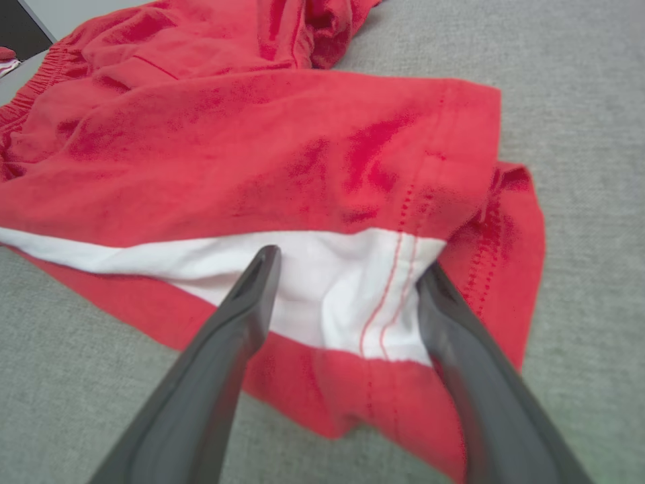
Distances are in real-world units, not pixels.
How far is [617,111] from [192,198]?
157 millimetres

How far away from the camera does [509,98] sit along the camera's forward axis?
0.405 feet

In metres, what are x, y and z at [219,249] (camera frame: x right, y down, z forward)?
(-0.035, 0.002, 0.114)

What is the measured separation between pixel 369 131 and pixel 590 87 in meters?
0.092

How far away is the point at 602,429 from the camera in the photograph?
6.4 centimetres

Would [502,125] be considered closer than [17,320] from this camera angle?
Yes

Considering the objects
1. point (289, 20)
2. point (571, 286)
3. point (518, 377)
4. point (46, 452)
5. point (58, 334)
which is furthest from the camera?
point (289, 20)

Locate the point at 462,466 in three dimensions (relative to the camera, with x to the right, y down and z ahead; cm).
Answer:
(3.0, 4.8, 6.7)

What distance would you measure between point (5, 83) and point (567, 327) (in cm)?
57.8

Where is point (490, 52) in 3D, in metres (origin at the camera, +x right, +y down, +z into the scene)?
(0.078, -0.088, 0.143)

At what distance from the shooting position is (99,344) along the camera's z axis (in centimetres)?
12.1

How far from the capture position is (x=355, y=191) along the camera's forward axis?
0.099 meters

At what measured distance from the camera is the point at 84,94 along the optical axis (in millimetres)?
174

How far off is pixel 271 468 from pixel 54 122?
0.188 m

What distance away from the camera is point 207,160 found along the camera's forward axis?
0.441 feet

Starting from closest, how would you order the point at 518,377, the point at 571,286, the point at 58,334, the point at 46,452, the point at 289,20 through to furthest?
1. the point at 518,377
2. the point at 571,286
3. the point at 46,452
4. the point at 58,334
5. the point at 289,20

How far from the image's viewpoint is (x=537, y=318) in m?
0.082

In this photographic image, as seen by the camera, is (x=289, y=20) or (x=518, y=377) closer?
(x=518, y=377)

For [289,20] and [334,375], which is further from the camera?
[289,20]

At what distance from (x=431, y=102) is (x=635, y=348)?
8.8 centimetres

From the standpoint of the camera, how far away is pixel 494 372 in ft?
0.206

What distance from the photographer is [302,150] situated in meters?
0.106

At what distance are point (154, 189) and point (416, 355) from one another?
0.114 meters
